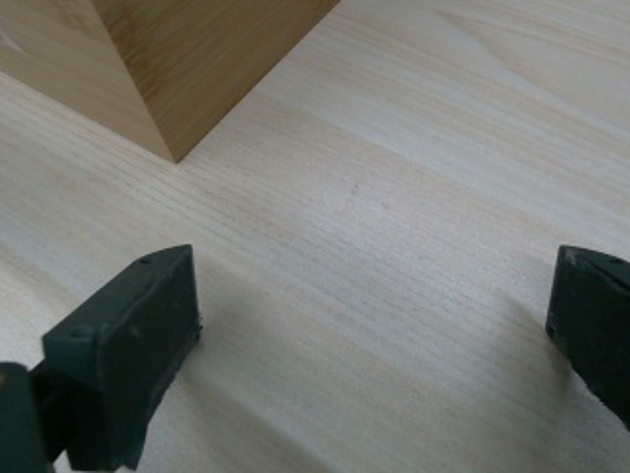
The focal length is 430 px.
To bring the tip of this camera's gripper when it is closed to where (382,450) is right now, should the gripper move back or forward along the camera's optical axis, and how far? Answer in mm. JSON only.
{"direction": "back", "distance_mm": 21}

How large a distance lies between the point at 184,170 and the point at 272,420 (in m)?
0.075

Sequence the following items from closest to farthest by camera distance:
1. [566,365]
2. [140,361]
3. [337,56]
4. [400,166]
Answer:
[140,361]
[566,365]
[400,166]
[337,56]

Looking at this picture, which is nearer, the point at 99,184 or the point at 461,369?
the point at 461,369

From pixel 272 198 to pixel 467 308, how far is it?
6.0cm

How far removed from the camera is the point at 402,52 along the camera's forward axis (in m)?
0.150

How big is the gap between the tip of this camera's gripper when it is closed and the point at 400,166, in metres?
0.033

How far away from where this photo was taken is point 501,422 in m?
0.092

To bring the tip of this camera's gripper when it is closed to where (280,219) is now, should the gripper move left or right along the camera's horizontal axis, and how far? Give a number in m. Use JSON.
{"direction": "left", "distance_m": 0.024}

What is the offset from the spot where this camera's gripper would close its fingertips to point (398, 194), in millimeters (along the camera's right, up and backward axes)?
(10, 19, -10)

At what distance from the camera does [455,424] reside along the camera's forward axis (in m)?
0.093

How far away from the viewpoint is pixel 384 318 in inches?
4.13

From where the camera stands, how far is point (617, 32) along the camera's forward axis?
15.1 centimetres

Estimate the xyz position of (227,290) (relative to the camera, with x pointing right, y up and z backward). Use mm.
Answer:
(-22, -14, -110)

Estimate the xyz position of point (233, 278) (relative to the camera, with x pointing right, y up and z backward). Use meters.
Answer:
(-0.021, -0.011, -0.111)

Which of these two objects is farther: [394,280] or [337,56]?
[337,56]

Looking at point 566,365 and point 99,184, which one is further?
point 99,184

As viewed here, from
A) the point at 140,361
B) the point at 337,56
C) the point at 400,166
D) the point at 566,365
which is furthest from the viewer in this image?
the point at 337,56

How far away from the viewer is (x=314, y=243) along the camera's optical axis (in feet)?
0.379

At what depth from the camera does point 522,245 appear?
112 millimetres

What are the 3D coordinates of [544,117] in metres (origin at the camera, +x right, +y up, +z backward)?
(0.074, 0.038, -0.133)

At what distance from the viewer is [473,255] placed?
0.366 feet

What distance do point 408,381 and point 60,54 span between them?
12.0cm

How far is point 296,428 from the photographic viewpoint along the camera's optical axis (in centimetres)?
9.4

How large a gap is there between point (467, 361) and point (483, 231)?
3.6 centimetres

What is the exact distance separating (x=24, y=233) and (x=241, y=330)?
0.068 metres
